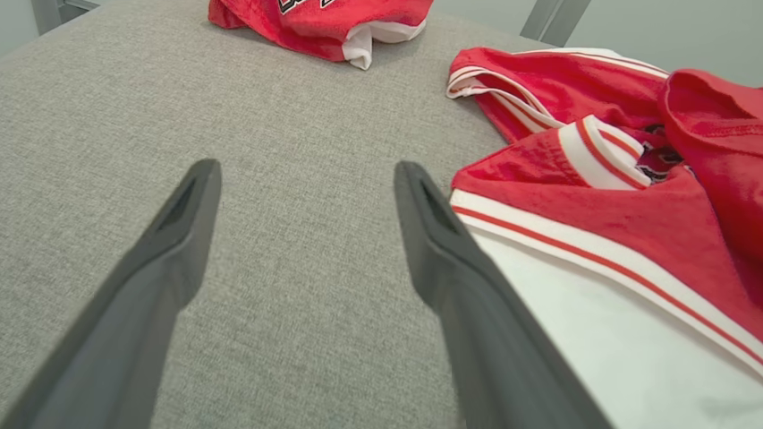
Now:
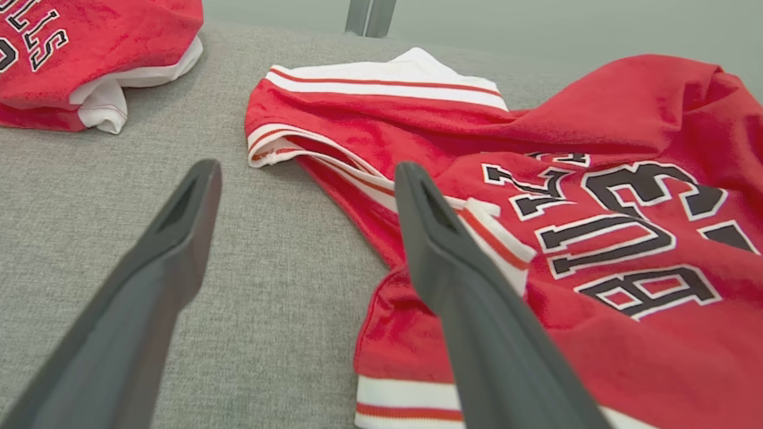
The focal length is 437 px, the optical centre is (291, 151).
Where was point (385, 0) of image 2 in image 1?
[565, 22]
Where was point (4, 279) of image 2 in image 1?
[299, 143]
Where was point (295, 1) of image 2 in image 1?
[473, 7]
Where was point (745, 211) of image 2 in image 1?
out of view
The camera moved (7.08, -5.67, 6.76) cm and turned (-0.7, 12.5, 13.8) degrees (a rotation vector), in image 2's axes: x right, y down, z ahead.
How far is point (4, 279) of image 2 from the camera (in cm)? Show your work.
In image 1: (299, 143)
Lens distortion: small
Corrected for the turn = (299, 143) rotated by (0.7, -12.5, -13.8) degrees = (201, 147)
Parallax in x = 201 - 4 = 197 px
Pixels from centre = 201 - 291 = -90 px
Depth = (focal length * move right - pixels from centre * move ahead) / parallax = (437 * 7.08 - (-90) * 6.76) / 197 = (3093.96 - (-608.4)) / 197 = 3702.36 / 197 = 18.8 cm
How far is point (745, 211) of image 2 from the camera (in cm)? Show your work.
In image 1: out of view, so can't triangulate
Depth by eye: about 24.4 cm
